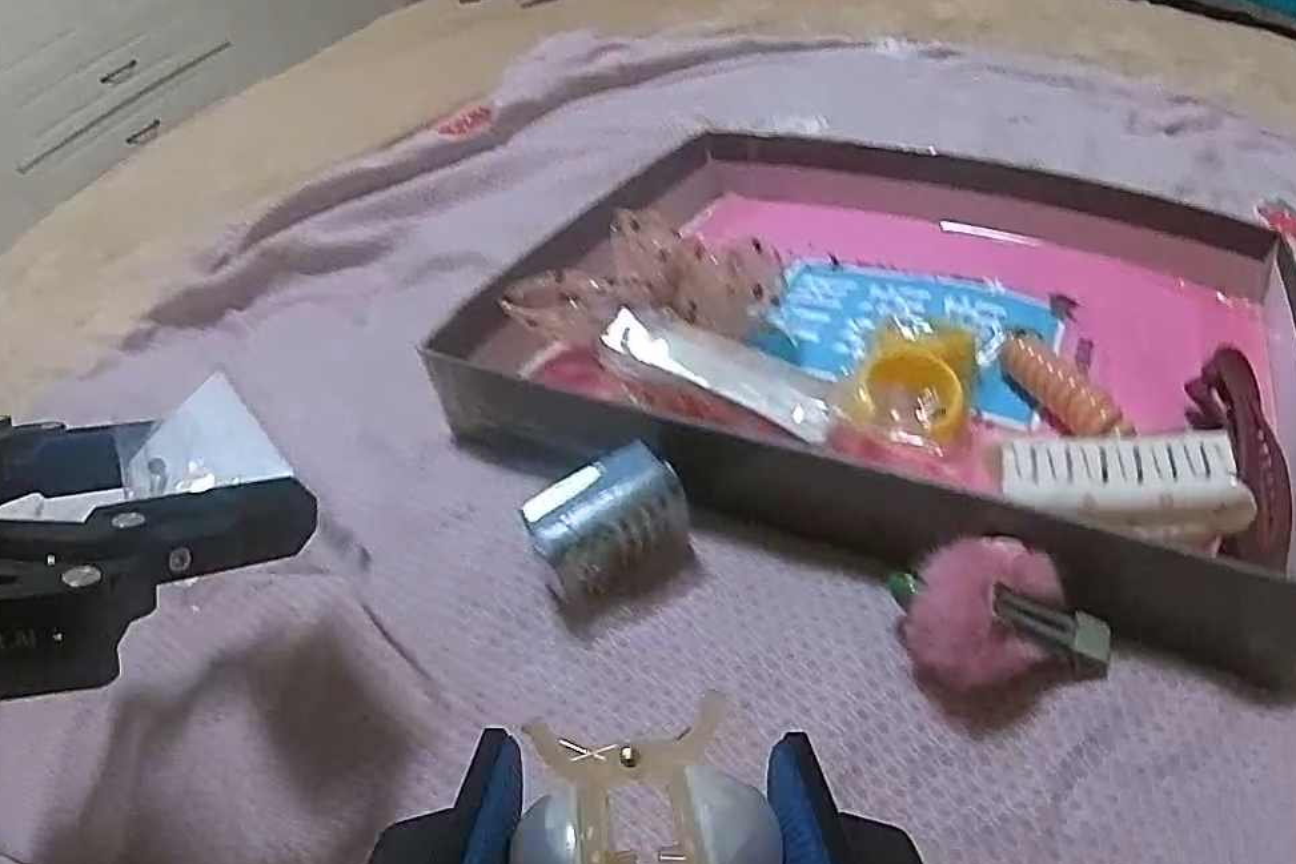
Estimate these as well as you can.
Q1. If this image were a map with north pointing down, which of the pink fuzzy hair clip at pixel (972, 619) or the card at pixel (213, 433) would lie further north?
A1. the pink fuzzy hair clip

Q2. For the slowest grab of the card at pixel (213, 433), should the gripper parked at the left or right edge of the picture be used?
A2. right

Q3. If the image were flipped top-to-bottom, would the card at pixel (213, 433) lie to the right or left of the pink fuzzy hair clip at pixel (972, 619)?
A3. left

